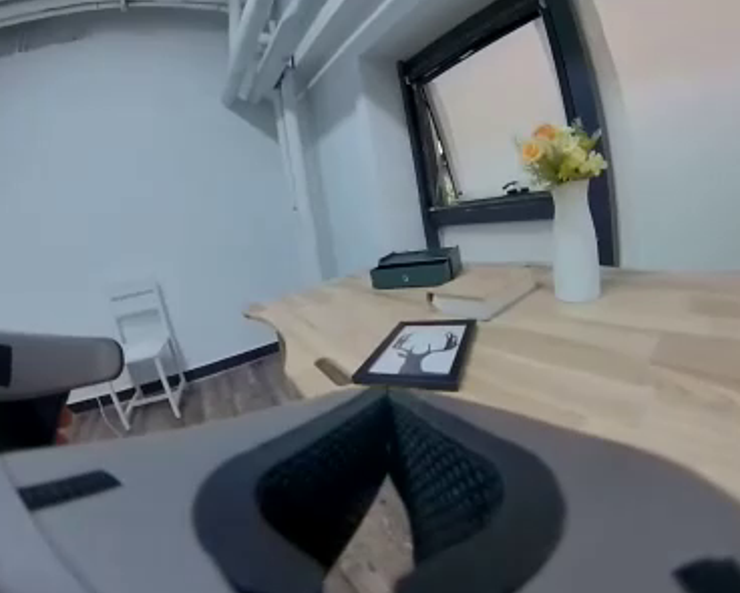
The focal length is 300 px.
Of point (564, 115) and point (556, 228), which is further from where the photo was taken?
point (564, 115)

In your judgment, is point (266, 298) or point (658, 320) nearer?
point (658, 320)

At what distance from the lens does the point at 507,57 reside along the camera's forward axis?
98.4 cm

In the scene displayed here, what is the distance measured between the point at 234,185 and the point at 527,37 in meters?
2.011

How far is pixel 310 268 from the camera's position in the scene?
2032mm

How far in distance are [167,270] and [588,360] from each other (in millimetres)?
2287

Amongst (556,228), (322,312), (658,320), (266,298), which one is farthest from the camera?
(266,298)

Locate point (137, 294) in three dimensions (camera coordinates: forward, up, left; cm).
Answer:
(181.7, -3.5, 155.1)

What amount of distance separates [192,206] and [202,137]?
19.38 inches

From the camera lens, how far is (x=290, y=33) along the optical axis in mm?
1165

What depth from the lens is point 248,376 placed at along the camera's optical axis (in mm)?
2088

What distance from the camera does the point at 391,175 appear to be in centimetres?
145.8

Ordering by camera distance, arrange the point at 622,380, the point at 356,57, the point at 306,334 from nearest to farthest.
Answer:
the point at 622,380 → the point at 306,334 → the point at 356,57

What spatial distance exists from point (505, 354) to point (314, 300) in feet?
2.125

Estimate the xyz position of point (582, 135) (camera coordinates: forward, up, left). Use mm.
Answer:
(420, 280, -382)

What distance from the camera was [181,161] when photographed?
180.8cm

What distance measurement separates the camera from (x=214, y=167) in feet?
6.299

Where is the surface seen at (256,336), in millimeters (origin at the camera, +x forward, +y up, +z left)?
(2286, -315, 857)

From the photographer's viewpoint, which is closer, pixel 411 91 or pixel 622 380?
pixel 622 380

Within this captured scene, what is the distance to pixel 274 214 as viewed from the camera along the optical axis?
2181 millimetres

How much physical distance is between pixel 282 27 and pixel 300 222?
1141mm

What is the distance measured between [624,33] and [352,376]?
1.310 metres

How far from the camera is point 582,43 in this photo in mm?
656
